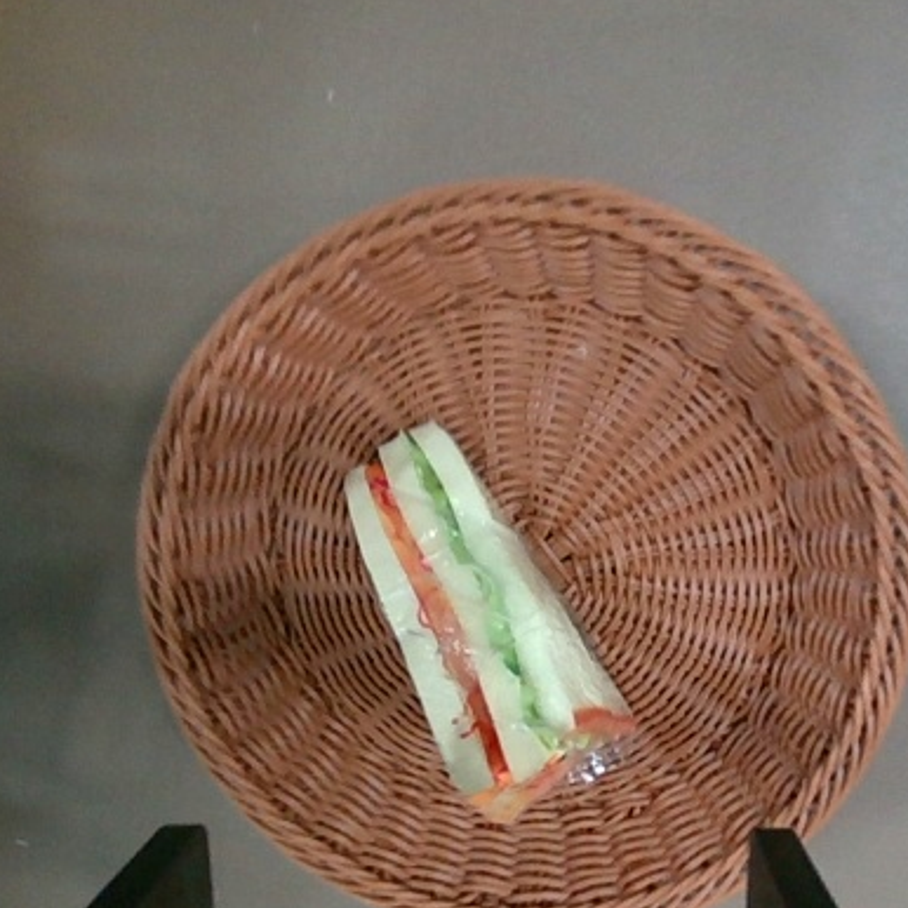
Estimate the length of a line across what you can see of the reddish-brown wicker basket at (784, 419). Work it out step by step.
Actual size ~ 28.8 cm
Edge pixels: (226, 787), (834, 331)
Size in pixels = sqrt((834 - 226)**2 + (787 - 331)**2) = 760 px
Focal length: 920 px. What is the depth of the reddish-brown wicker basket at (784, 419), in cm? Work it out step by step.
Depth = focal length * actual size / size in pixels = 920 * 28.8 / 760 = 34.9 cm
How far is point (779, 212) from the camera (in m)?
0.355
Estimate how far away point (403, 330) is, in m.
0.364
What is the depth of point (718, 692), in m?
0.382
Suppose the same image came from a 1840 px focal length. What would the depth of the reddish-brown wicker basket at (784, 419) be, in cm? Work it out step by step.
Depth = focal length * actual size / size in pixels = 1840 * 28.8 / 760 = 69.7 cm
